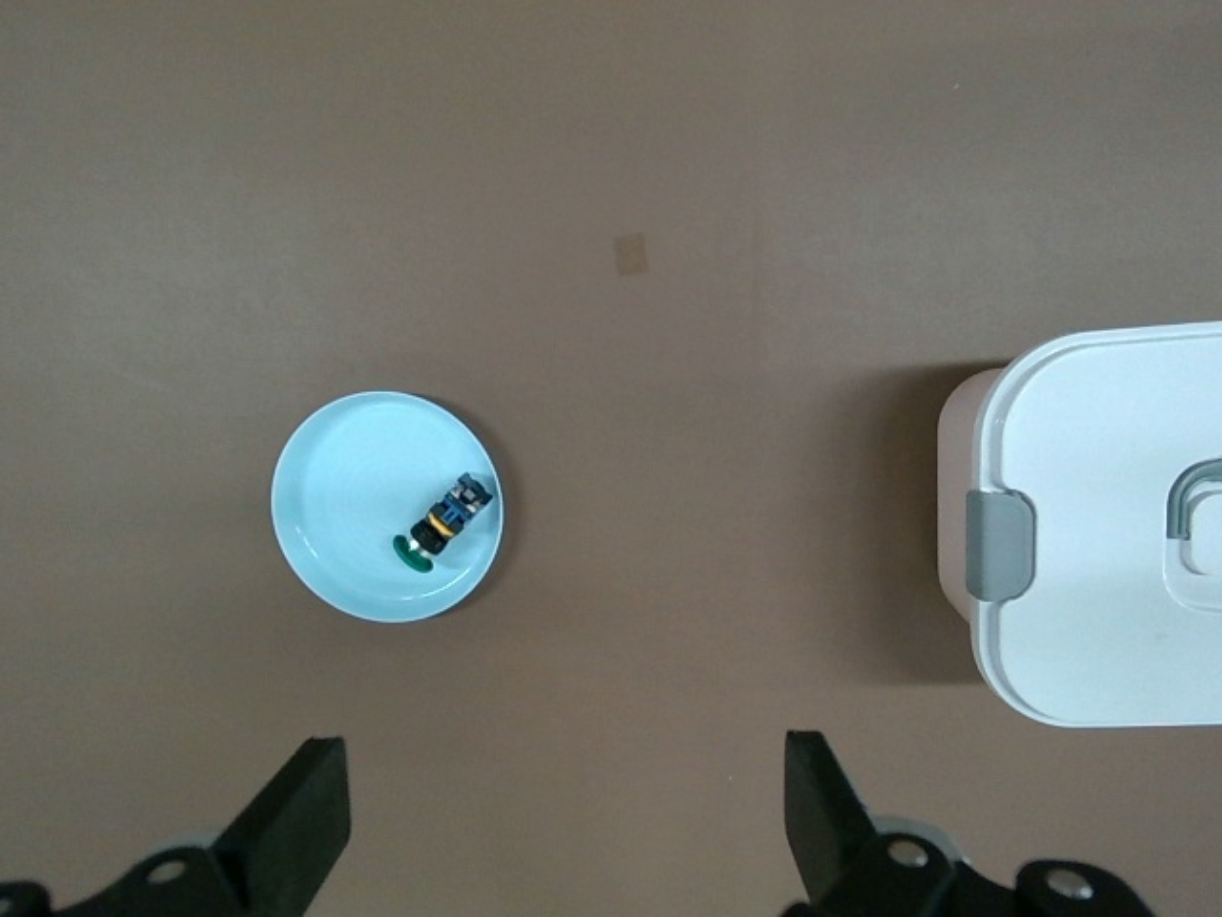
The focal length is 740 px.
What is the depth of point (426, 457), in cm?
58.8
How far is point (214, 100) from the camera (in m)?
0.560
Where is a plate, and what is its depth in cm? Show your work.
Pixel: (346, 486)
Edge pixels: (272, 507), (505, 507)
Size in pixels = 505 - 272 = 233 px
True size ≈ 18.6 cm
Distance = focal length × true size / size in pixels = 740 × 18.6 / 233 = 59.1 cm
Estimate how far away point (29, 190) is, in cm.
57.5
